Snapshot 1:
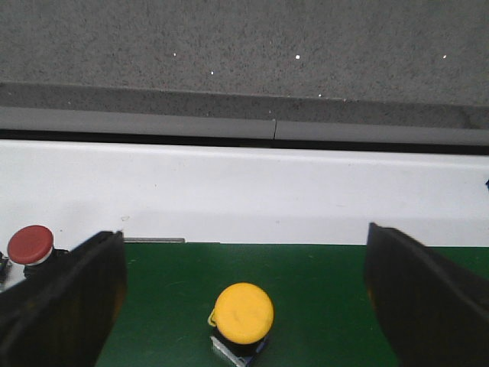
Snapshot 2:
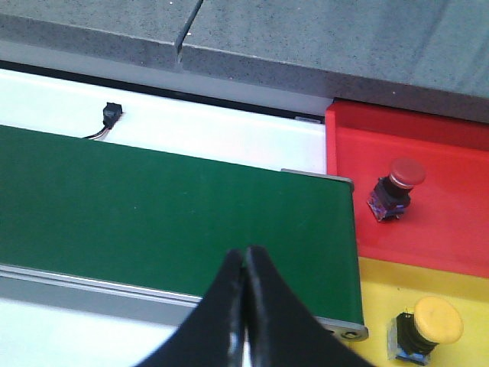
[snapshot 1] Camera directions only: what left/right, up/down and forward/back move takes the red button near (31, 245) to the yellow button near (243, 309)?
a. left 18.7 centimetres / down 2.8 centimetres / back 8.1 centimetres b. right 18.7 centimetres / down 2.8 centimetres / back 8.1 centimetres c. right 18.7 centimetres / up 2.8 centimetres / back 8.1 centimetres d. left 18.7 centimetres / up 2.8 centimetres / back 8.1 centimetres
b
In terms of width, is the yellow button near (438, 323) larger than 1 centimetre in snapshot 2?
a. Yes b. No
a
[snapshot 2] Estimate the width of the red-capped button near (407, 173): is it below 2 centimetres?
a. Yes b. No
b
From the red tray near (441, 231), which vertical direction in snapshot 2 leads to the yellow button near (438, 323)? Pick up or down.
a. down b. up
a
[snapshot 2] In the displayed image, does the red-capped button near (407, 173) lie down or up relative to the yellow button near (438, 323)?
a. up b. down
a
